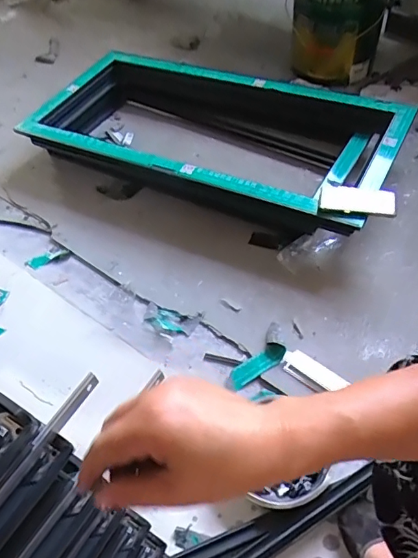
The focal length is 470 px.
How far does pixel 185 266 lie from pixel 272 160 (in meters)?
0.470

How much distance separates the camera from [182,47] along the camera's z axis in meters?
1.854

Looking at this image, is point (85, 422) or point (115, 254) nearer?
point (85, 422)

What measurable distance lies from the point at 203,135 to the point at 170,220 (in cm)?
33.7

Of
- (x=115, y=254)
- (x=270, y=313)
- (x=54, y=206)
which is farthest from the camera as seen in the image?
(x=54, y=206)

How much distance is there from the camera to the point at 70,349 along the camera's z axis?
1.018 meters

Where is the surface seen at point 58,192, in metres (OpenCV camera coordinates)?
(-0.429, -0.246, 1.343)

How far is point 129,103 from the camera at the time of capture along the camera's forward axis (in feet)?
5.277

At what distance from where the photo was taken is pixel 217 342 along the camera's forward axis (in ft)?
3.262

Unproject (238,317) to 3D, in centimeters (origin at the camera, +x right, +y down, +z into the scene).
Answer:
(6.6, 8.5, 102.8)

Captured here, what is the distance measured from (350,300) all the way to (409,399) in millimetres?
751

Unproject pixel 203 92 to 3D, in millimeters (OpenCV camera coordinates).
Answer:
(-16, -580, 1471)

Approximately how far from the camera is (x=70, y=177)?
1.353m

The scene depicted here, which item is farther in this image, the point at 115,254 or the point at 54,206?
the point at 54,206

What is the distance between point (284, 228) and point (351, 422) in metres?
0.850

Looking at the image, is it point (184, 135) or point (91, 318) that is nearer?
point (91, 318)

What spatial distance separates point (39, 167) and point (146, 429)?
51.35 inches

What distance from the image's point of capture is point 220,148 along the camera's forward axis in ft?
4.773

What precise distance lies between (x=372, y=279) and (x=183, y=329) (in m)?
0.442

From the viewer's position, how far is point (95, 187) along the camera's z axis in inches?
51.71

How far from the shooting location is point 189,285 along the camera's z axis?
109.1 cm

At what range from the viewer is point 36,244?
1.222 meters

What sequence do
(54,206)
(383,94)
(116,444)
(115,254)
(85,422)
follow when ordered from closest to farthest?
(116,444)
(85,422)
(115,254)
(54,206)
(383,94)
